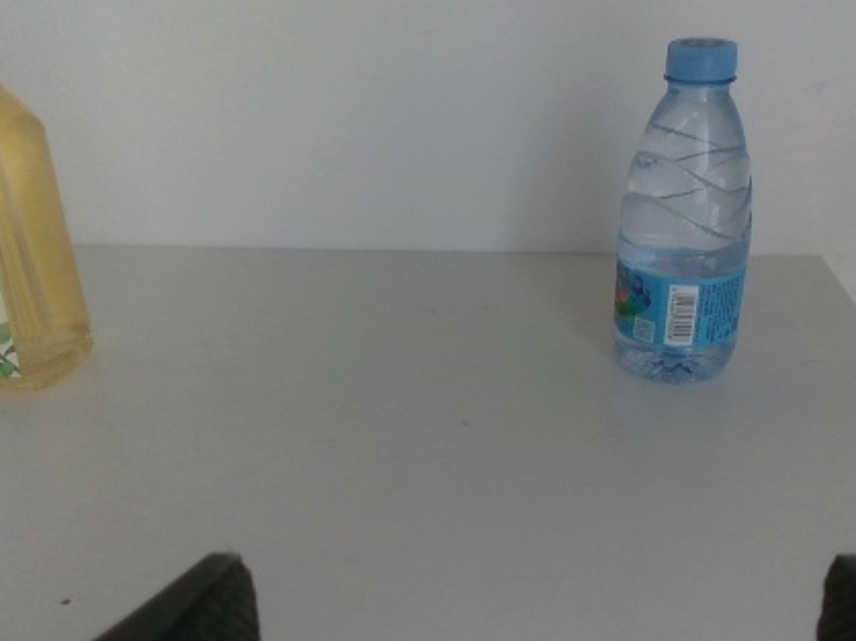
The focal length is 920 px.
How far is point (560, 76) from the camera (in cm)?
59.0
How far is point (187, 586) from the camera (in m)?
0.102
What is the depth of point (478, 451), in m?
0.434
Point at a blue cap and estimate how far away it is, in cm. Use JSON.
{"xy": [701, 60], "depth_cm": 41.5}
